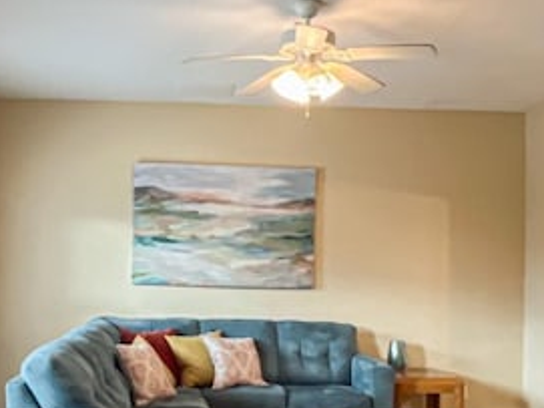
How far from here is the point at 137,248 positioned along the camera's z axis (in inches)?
220

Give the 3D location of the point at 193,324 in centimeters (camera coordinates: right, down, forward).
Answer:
(-60, 93, 536)

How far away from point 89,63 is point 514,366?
160 inches

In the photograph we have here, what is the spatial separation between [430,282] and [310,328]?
1113mm

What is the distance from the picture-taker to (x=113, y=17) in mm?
3793

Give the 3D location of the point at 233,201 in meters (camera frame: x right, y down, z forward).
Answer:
(-0.31, 0.00, 5.69)

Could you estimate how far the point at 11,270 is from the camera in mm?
5462

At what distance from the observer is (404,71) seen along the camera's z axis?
4819mm

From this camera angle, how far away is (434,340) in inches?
228

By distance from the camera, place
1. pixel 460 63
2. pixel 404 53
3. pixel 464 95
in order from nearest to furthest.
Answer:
1. pixel 404 53
2. pixel 460 63
3. pixel 464 95

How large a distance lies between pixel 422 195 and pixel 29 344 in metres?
3.38

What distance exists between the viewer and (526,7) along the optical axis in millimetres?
3698

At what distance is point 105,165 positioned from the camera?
18.5 ft

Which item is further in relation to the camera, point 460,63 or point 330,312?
point 330,312

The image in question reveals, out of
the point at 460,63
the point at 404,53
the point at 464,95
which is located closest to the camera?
the point at 404,53

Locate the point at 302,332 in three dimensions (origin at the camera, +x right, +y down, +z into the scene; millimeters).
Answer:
(227, 997, 5429)

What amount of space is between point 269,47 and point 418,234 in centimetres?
230

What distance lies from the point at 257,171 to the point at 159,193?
2.64 feet

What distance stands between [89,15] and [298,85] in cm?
117

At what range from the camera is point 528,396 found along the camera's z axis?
5741 millimetres

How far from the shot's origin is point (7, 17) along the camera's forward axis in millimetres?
3814

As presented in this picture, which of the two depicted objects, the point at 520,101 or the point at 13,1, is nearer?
the point at 13,1

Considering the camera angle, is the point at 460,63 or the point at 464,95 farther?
the point at 464,95
